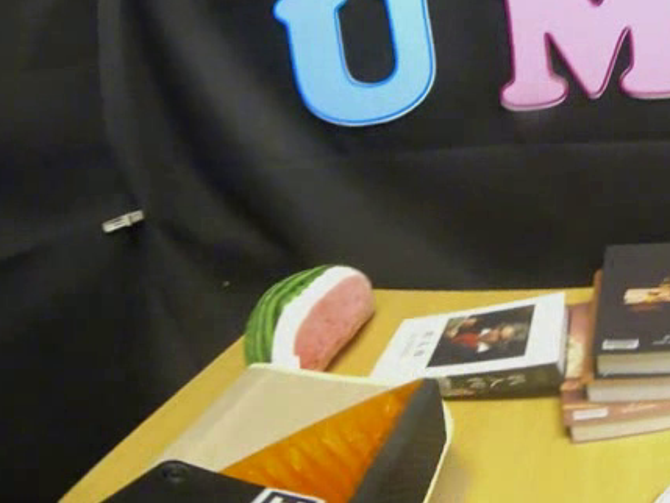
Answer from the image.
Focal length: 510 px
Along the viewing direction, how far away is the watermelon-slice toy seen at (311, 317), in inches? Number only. 31.0
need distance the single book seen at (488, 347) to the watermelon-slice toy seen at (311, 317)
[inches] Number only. 10.9
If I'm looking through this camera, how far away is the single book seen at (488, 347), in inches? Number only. 25.1
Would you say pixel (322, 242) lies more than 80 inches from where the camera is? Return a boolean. False
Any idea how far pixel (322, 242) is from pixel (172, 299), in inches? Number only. 18.4
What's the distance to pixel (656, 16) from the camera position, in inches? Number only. 25.1
